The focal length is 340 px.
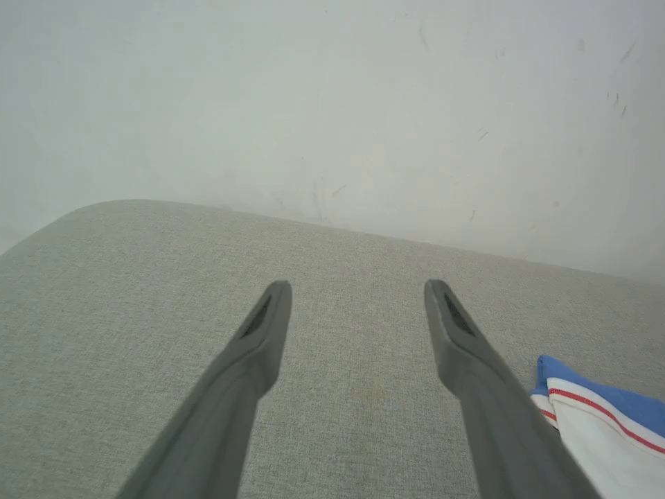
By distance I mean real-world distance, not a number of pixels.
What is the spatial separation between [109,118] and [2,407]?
49.0 cm

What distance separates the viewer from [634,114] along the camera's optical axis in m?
0.43

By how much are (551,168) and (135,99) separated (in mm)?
654

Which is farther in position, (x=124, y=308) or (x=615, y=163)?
(x=615, y=163)

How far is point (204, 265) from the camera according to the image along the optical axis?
0.36 m

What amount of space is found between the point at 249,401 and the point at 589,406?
254 millimetres

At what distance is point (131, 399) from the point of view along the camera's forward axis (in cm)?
23.6

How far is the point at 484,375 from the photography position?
0.227ft

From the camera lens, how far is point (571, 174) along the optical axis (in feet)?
1.62

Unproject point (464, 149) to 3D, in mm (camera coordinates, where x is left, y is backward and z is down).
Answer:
(-201, -501, -154)

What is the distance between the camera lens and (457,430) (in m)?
0.23

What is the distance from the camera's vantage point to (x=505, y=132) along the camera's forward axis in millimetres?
476

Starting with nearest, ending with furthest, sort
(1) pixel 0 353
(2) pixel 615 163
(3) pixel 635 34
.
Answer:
(1) pixel 0 353, (3) pixel 635 34, (2) pixel 615 163

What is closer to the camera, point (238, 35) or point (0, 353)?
point (0, 353)

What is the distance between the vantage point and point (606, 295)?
37.8cm

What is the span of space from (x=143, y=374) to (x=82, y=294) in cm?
12.0

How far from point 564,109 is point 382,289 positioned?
1.245 ft

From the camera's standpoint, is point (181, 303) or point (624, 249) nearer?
point (181, 303)

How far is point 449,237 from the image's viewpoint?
1.947 ft

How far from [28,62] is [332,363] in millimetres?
663

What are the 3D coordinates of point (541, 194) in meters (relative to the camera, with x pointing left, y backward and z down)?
(-0.339, -0.520, -0.090)

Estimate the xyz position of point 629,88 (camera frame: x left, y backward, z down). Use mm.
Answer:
(-407, -412, -222)

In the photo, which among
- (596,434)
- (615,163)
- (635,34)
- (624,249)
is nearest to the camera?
(596,434)
